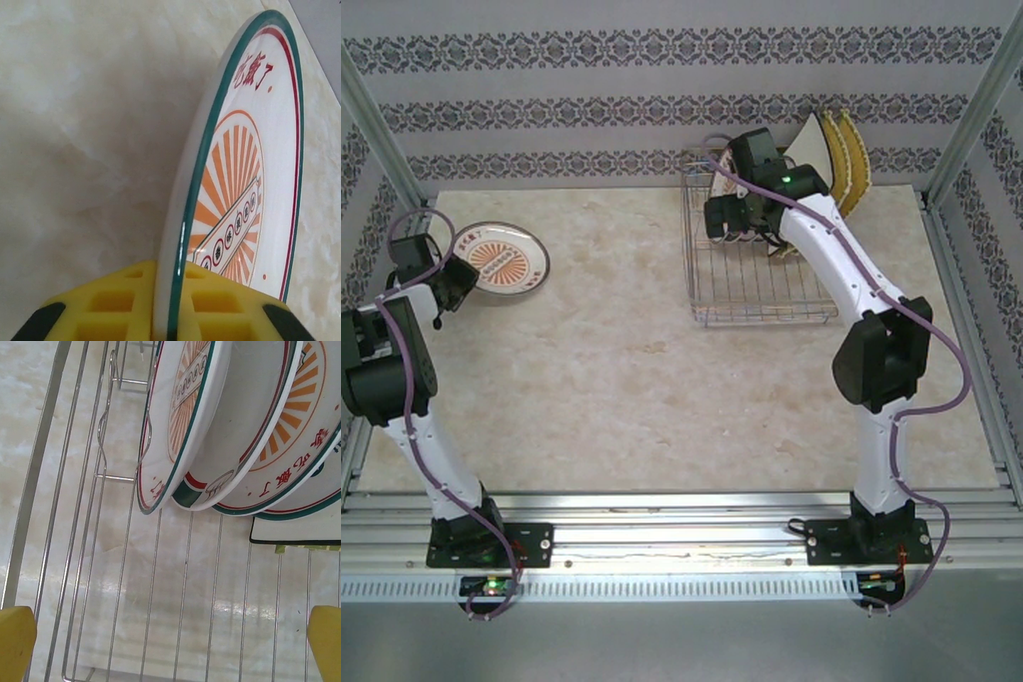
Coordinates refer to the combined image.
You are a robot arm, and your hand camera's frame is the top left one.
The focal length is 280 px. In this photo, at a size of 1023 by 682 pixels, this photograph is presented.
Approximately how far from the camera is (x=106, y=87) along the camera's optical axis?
0.139m

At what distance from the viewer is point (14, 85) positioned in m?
0.113

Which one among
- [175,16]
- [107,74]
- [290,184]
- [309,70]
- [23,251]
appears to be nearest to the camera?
[23,251]

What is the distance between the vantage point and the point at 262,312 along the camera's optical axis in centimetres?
6.2

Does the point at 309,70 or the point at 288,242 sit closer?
the point at 288,242

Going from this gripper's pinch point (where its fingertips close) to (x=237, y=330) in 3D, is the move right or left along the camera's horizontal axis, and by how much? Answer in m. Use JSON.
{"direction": "right", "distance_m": 0.017}

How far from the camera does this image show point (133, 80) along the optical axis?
150mm

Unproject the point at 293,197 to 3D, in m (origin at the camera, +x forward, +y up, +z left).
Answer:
(0.213, -0.020, -0.093)

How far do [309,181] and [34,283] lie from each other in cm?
24.0

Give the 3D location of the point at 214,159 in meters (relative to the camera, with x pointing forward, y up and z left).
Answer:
(0.117, 0.004, -0.018)

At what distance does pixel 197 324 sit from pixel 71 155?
93 mm

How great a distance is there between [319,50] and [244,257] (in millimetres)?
237

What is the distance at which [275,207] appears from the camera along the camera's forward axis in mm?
198

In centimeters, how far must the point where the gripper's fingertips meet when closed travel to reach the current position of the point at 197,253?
2.6

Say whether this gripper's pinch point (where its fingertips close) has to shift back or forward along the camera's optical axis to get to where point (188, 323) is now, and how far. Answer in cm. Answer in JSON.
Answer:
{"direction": "back", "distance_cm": 3.6}

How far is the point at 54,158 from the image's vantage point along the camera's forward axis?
12.0cm

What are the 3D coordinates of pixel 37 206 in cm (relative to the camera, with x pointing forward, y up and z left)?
(11.4, -1.5, 5.6)

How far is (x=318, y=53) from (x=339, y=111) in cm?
7.3

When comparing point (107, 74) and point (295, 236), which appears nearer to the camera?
point (107, 74)

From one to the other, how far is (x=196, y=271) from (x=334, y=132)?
0.288 metres

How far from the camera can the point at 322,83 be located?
29.6 cm

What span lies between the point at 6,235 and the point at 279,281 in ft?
0.604

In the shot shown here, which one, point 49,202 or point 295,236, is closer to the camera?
point 49,202

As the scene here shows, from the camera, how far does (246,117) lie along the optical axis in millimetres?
142

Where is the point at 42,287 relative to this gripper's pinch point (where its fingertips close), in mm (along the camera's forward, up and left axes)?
(19, -13, 51)

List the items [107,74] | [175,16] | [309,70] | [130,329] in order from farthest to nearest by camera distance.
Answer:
[309,70]
[175,16]
[107,74]
[130,329]

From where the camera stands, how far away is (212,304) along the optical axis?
0.072 m
